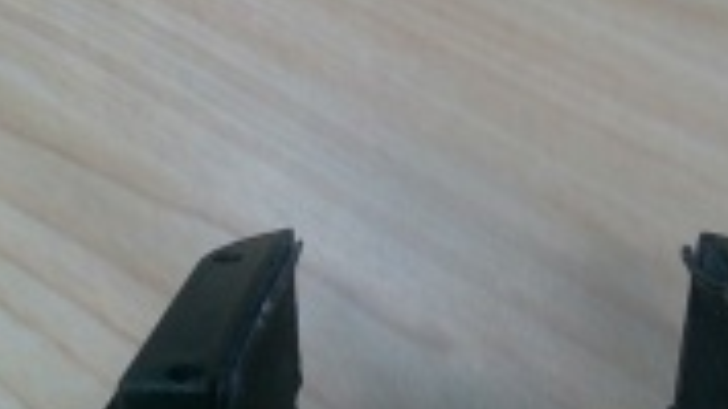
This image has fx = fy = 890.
- the surface at [423, 296]/the surface at [124, 96] closer to camera: surface at [423, 296]
- the surface at [47, 161] or the surface at [239, 337] in front: surface at [239, 337]
- lens-to-surface at [488, 161] distance (centimetres): 14
- the surface at [550, 280] depth from viewpoint (centimetres): 13
